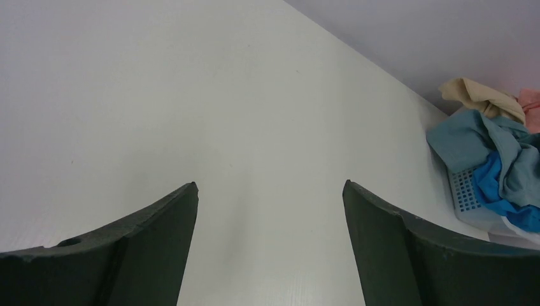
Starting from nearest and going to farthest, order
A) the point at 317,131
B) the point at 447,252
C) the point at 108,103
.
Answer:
the point at 447,252
the point at 108,103
the point at 317,131

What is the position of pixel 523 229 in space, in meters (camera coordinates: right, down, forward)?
(0.526, 0.160, 0.579)

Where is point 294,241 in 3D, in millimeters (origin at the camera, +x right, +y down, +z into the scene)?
(28, 122, 383)

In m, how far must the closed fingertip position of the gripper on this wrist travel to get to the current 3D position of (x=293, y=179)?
0.273

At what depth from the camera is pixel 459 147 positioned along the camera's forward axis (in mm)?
646

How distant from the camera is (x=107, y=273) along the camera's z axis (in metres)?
0.067

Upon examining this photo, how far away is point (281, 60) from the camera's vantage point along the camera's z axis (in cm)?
50.7

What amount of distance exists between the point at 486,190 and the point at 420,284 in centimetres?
63.7

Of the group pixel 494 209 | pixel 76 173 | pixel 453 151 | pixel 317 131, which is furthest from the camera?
pixel 453 151

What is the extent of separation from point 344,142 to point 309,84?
12.9 centimetres

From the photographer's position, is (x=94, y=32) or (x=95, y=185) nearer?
(x=95, y=185)

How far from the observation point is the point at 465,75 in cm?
74.1

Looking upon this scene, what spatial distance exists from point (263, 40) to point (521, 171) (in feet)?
1.943

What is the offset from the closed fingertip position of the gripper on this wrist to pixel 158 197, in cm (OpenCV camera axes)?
(-12.7, 3.0, 15.7)

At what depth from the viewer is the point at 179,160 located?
1.093 feet

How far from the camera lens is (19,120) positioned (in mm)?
262

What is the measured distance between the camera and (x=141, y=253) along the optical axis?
0.084m

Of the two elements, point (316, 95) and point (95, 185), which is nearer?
point (95, 185)

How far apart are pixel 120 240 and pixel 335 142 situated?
1.514ft

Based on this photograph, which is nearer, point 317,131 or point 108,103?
point 108,103

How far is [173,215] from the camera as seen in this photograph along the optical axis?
11.1 cm

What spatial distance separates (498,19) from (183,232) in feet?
2.565

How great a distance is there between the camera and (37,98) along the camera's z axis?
0.276 metres

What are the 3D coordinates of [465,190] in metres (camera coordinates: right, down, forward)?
(0.447, 0.086, 0.639)

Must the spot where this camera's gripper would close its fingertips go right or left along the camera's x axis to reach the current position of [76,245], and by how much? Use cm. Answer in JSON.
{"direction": "left", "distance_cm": 4.8}

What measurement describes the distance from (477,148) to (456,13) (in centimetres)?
30.1

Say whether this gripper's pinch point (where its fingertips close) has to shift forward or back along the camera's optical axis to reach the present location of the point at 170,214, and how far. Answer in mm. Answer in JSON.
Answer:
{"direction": "back", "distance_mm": 42}
